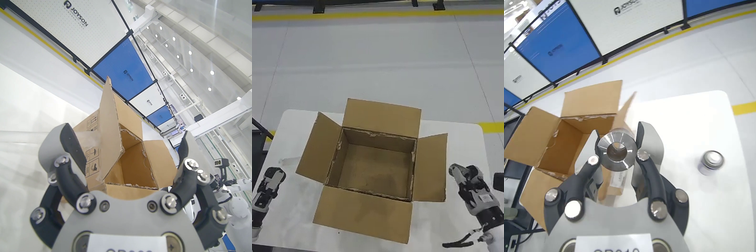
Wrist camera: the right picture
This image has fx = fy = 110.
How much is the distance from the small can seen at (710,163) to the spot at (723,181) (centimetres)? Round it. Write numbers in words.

eleven centimetres

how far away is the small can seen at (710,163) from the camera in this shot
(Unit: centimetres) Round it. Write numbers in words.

twenty-six centimetres

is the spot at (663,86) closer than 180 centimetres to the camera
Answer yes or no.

yes

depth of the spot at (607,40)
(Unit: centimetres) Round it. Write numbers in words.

one hundred ninety-six centimetres

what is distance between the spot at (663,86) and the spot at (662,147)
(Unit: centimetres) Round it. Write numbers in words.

one hundred forty-two centimetres

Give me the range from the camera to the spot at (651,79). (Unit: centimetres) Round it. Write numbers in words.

one hundred fifty-four centimetres

